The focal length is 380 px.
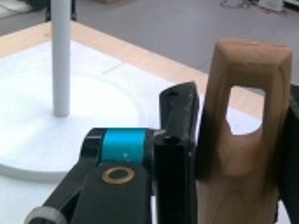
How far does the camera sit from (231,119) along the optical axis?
52.1 centimetres

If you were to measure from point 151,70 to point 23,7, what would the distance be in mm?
1923

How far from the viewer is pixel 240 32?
258.8cm

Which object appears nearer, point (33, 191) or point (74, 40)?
point (33, 191)

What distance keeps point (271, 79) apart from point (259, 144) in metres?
0.017

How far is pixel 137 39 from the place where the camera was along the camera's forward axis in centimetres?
224.4

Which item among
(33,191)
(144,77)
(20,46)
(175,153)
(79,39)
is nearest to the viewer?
(175,153)

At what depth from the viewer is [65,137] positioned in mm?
431

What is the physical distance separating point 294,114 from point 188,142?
0.091 feet

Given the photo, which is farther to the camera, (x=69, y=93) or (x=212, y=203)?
(x=69, y=93)

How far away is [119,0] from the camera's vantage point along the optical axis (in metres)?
2.741

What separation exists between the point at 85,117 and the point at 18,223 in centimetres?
15.0

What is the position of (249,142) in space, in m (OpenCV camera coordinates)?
(0.025, 0.008, 0.093)

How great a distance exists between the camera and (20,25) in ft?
7.223

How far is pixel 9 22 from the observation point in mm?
2223

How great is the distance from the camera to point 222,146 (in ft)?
0.303

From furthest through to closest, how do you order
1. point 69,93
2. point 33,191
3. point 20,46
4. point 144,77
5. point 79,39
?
point 79,39
point 20,46
point 144,77
point 69,93
point 33,191

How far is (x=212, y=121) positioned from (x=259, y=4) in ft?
10.842

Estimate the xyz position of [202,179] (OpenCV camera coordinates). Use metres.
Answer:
(0.014, 0.017, 0.096)

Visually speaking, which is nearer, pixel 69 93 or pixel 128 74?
pixel 69 93

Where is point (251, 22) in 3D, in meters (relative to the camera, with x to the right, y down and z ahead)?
(0.777, -0.688, 2.803)

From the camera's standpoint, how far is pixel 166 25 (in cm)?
249.8

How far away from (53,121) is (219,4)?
281.8 centimetres
